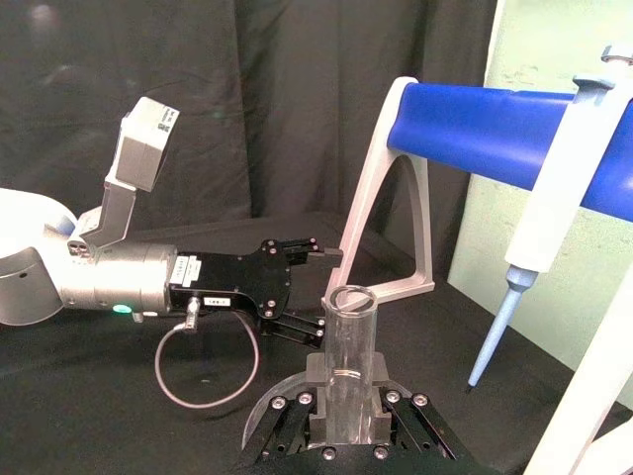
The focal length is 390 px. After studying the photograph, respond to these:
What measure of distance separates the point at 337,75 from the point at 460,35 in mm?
255

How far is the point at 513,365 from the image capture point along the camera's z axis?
1.371 feet

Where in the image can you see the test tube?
(348, 345)

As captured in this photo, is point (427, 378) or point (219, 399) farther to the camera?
point (427, 378)

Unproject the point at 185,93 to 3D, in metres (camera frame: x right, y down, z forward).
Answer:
(-0.220, -0.245, 0.654)

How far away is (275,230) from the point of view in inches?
29.23

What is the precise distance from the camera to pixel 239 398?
358 millimetres

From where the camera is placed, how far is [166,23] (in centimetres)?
60.5

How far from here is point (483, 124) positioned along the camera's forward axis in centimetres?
32.1

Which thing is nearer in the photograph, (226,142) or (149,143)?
(149,143)

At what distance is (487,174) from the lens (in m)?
0.316

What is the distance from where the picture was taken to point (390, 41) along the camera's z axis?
28.75 inches

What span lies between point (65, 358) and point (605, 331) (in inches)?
18.28

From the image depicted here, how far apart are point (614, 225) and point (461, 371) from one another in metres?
0.431

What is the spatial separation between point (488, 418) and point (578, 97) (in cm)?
27.8

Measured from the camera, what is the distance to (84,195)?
2.208 feet

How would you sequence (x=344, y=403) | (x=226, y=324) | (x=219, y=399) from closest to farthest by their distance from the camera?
1. (x=344, y=403)
2. (x=219, y=399)
3. (x=226, y=324)

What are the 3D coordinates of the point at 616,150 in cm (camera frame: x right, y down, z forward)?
(18.1, -5.3, 23.2)
